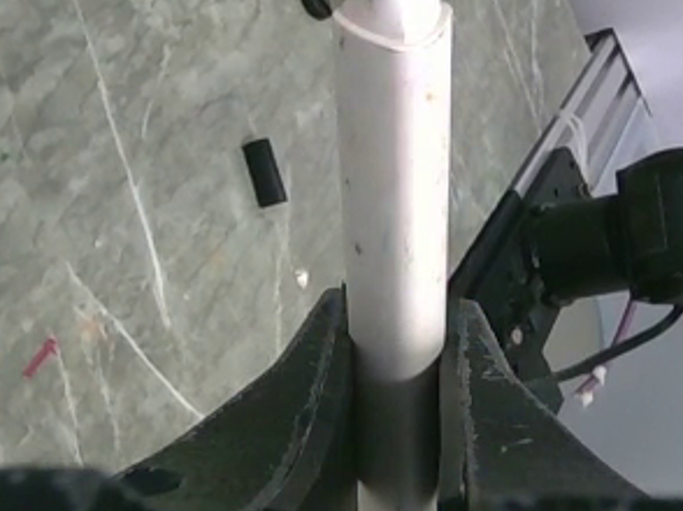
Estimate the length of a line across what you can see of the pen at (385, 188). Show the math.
Real span ~ 1.2 cm
Opposite edges: (342, 188), (449, 188)
Span in the image = 449 - 342 = 107 px
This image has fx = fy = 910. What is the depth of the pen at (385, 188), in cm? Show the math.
Distance from the camera = focal length * real span / span in the image = 910 * 1.2 / 107 = 10.2 cm
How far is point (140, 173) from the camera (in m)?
0.362
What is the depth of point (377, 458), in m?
0.124
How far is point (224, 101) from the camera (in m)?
0.409
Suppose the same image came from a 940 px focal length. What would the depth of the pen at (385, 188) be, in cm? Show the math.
Distance from the camera = focal length * real span / span in the image = 940 * 1.2 / 107 = 10.5 cm
